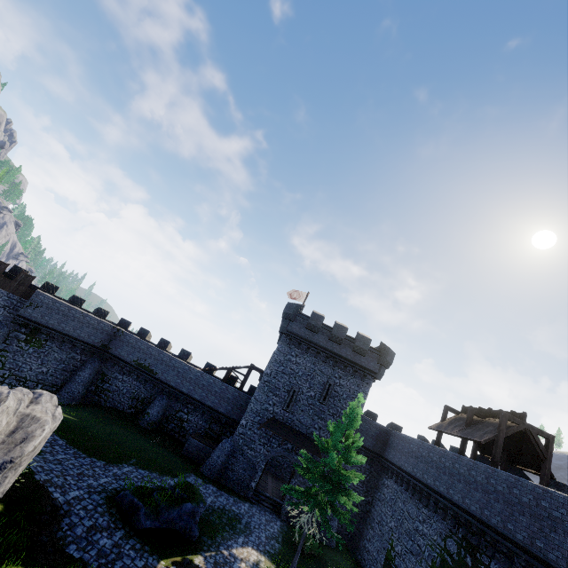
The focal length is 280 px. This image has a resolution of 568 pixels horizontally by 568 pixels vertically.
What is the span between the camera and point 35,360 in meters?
27.2

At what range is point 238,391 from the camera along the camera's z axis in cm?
2970

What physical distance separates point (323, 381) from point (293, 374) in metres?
2.98

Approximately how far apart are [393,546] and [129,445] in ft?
69.0

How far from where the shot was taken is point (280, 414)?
26359mm

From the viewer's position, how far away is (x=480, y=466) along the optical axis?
16016 millimetres

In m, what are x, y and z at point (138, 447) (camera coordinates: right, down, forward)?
(-11.33, 12.71, 22.05)

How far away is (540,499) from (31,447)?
18.5 m

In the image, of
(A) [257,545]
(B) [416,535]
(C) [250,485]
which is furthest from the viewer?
(C) [250,485]

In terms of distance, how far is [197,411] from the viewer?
96.4 feet

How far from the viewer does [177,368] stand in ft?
99.0

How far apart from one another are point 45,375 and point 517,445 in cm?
3943

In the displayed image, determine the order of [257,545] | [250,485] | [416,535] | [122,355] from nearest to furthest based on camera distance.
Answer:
[257,545] → [416,535] → [250,485] → [122,355]

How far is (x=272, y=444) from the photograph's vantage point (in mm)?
25516

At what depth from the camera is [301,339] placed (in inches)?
1114

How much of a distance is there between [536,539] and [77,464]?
73.1 ft

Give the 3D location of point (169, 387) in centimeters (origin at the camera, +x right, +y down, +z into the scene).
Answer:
(-1200, 1080, 2966)

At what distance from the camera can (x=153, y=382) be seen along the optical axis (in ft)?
98.6

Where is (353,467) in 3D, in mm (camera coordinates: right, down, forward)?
(6807, 17907, 27750)

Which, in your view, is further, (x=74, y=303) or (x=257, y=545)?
(x=74, y=303)

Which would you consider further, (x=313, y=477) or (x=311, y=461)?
(x=311, y=461)

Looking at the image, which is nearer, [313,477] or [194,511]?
[194,511]

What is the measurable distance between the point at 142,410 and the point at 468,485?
92.6 ft
